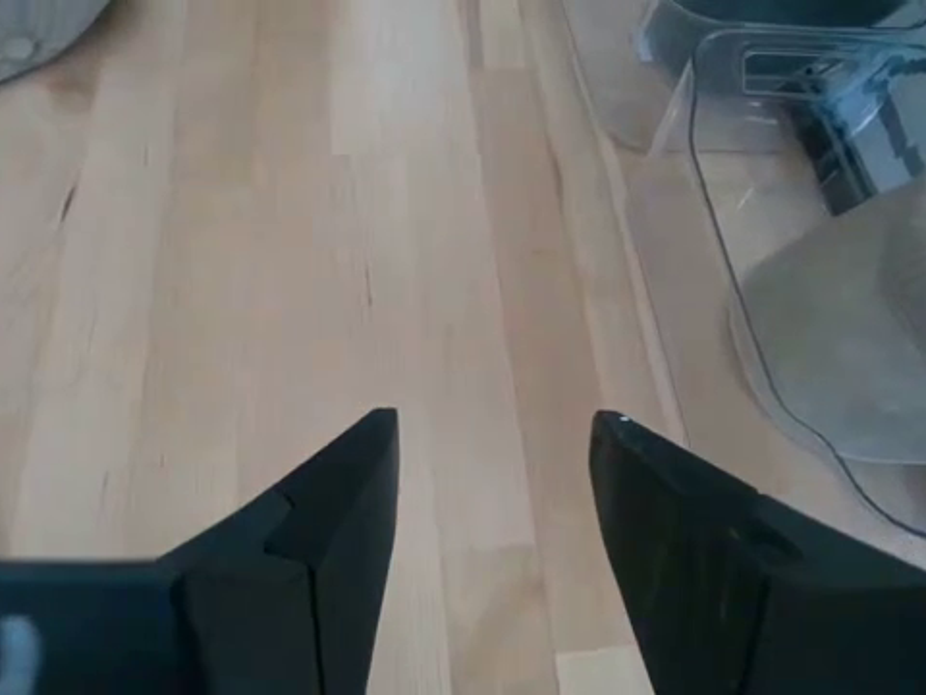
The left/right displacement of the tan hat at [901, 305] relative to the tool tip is 20.9 centimeters to the right.
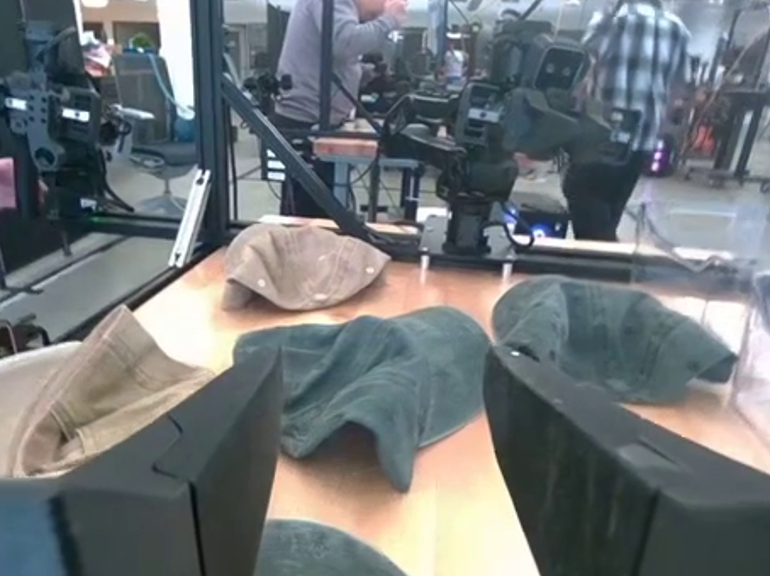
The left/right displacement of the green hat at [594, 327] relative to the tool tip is 22.6 centimeters to the right.
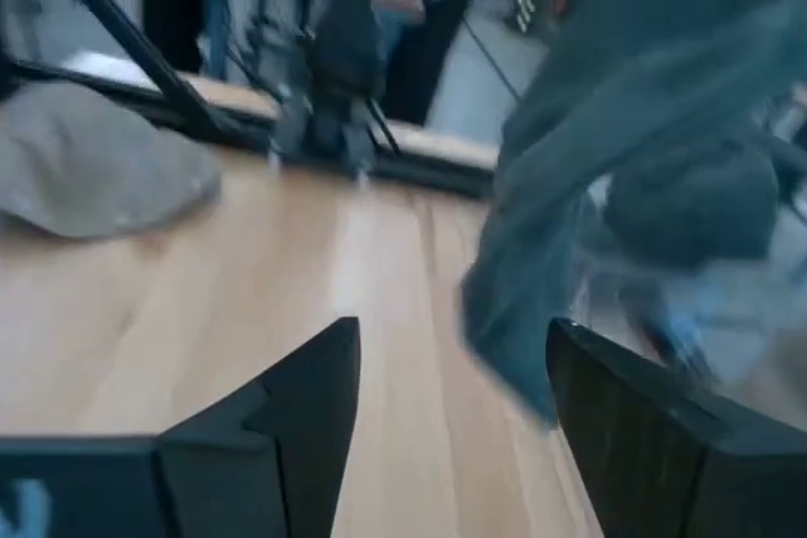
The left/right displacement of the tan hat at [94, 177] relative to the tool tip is 28.3 centimeters to the left.
